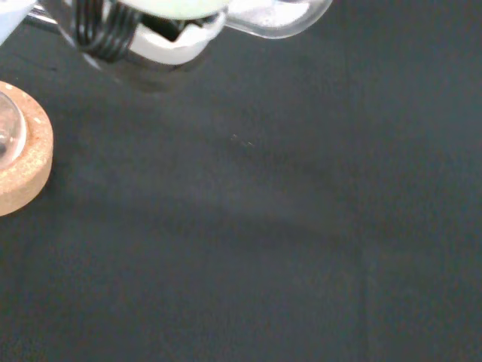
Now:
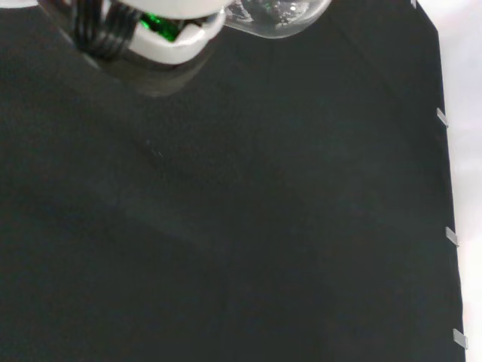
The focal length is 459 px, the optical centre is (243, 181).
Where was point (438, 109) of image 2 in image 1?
out of view
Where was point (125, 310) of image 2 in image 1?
[257, 300]
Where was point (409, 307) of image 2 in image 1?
out of view
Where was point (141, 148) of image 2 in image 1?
[230, 143]
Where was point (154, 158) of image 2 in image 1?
[245, 150]
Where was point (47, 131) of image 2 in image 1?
[138, 153]
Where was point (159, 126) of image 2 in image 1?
[242, 118]
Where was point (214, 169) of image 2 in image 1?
[312, 143]
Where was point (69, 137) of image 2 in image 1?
[160, 153]
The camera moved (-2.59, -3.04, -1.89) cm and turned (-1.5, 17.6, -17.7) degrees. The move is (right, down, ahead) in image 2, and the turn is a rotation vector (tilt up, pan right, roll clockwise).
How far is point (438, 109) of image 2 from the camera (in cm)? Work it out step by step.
Match in image 1: out of view, so can't triangulate
Estimated depth ≈ 89.7 cm
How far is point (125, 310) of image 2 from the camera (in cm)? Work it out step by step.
Match in image 1: (257, 300)
Lens distortion: small
Corrected for the turn = (257, 300) rotated by (1.5, -17.6, 17.7) degrees = (78, 269)
Parallax in x = 78 - 125 = -47 px
Pixels from centre = 78 - 243 = -165 px
Depth = (focal length · move right - pixels from centre · move ahead) / parallax = (459 · (-2.59) - (-165) · (-1.89)) / (-47) = (-1188.81 - 311.85) / (-47) = -1500.66 / (-47) = 31.9 cm
